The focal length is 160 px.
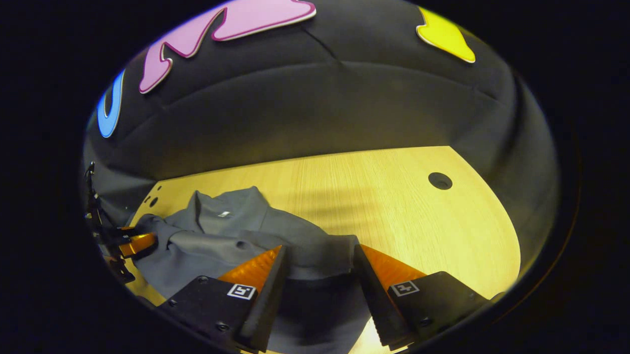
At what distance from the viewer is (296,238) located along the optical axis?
20.6cm

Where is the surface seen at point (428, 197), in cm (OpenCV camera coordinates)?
(20.3, 3.9, 23.3)

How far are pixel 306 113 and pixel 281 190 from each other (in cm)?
16.9

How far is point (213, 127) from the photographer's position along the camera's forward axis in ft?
0.867

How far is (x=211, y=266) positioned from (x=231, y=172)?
27.4 cm

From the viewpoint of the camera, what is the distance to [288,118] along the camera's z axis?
10.65 inches

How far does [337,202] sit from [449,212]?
0.204 meters

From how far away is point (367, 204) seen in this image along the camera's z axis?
249 millimetres

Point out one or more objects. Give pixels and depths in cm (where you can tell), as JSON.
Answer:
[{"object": "garment", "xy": [229, 236]}, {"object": "wooden table", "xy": [395, 211], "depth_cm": 22.7}]

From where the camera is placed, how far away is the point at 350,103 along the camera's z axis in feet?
0.812

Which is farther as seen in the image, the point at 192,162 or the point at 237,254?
the point at 192,162

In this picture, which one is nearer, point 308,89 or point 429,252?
point 429,252

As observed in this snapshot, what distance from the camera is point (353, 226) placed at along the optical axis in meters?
0.221

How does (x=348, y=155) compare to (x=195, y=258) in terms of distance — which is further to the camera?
(x=348, y=155)

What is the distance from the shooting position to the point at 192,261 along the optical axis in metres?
0.173

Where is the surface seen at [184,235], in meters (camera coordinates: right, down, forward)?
(-0.231, 0.114, 0.194)

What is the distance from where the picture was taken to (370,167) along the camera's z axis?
31.8cm

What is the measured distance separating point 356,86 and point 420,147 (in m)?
0.253
